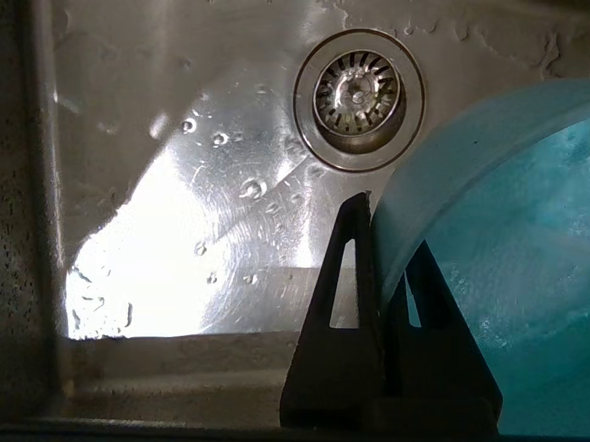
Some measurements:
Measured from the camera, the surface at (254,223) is 13.5 inches away.
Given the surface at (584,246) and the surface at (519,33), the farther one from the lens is the surface at (519,33).
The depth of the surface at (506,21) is 13.0 inches.
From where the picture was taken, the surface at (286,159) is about 13.1 inches away.
